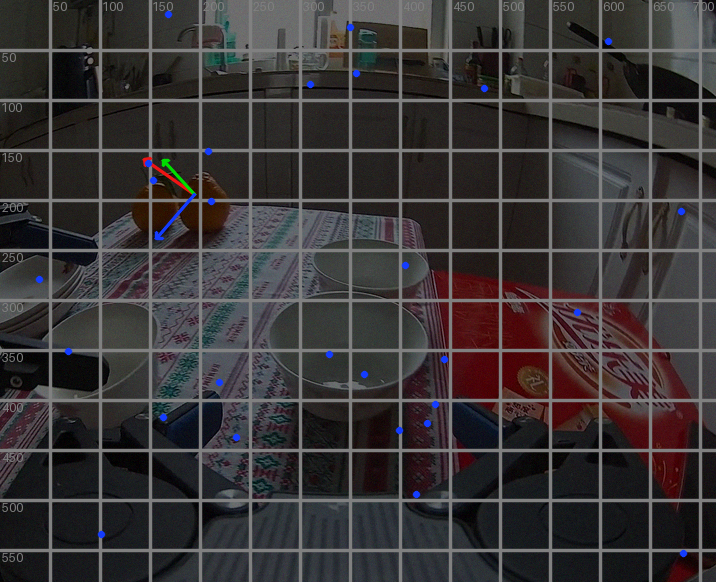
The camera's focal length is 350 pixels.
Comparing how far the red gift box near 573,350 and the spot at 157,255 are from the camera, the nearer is the red gift box near 573,350.
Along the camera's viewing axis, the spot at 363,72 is 35.9 in out.
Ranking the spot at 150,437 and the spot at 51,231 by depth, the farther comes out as the spot at 51,231.
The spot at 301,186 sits 44.7 in from the camera.
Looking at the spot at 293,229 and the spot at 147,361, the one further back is the spot at 293,229.
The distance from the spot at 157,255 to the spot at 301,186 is 29.9 in.
